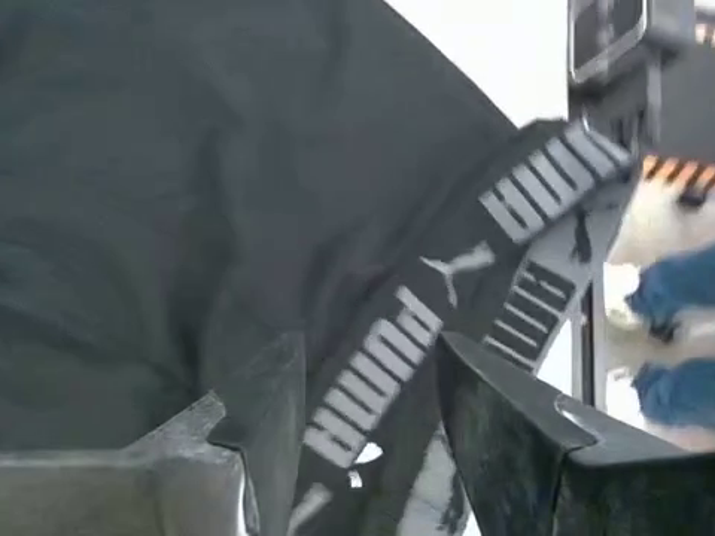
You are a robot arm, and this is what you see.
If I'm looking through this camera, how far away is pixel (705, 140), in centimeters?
about 137.4cm
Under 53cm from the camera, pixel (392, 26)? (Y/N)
Y
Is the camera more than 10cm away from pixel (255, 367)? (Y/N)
N
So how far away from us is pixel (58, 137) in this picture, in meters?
about 0.197m
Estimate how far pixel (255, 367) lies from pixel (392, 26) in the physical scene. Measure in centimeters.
about 21.6cm
